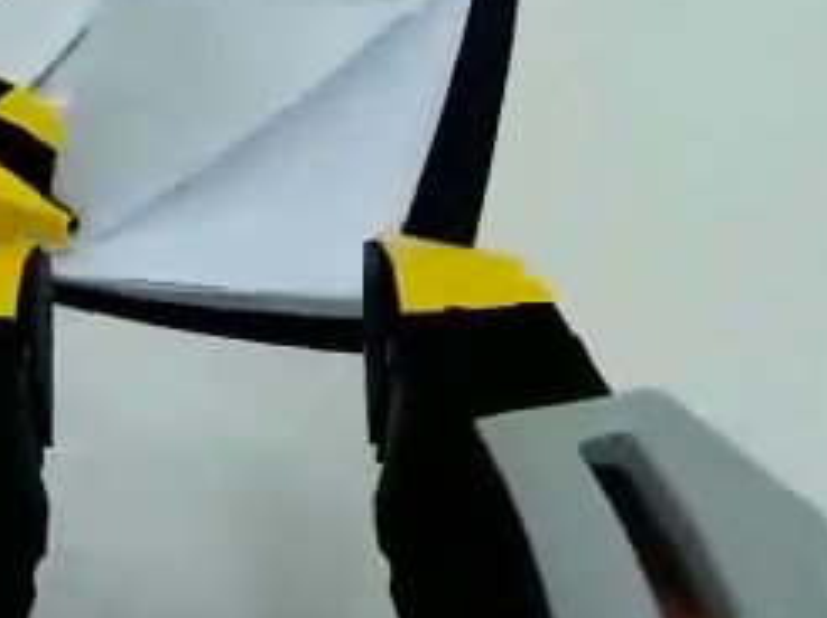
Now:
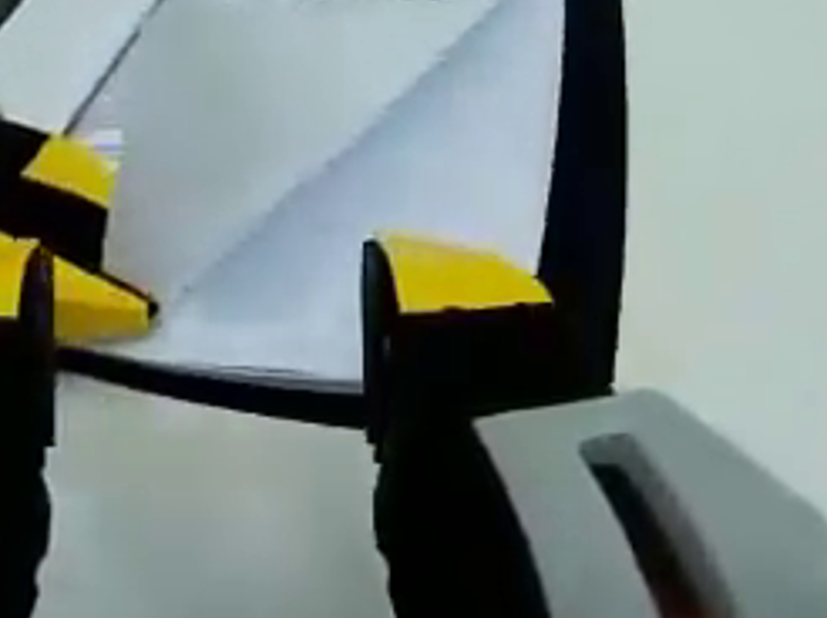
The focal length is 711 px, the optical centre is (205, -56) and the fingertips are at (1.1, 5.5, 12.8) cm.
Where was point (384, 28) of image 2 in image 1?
[316, 27]
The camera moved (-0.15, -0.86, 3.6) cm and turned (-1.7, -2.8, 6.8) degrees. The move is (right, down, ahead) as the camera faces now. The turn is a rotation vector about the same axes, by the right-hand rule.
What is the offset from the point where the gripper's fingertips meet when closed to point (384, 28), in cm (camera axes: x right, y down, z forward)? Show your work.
Same point in image 1: (316, 27)
Lens distortion: small
With the camera's turn undone = (316, 27) rotated by (1.7, 2.8, -6.8) degrees = (359, -9)
Disparity in y = -9 − 28 = -37 px
Pixels from centre = -9 − (-56) = 47 px
Depth = (focal length × move down − pixels from centre × move ahead) / disparity = (711 × (-0.86) − 47 × 3.6) / (-37) = (-611.46 − 169.2) / (-37) = -780.66 / (-37) = 21.1 cm
Right of the camera ≈ 5.5 cm
Down from the camera ≈ 2.6 cm
Offset = (right, down, depth) − fingertips = (5.5, 2.6, 21.1) − (1.1, 5.5, 12.8) = (4.4, -2.9, 8.3) cm
Between the fingers? no
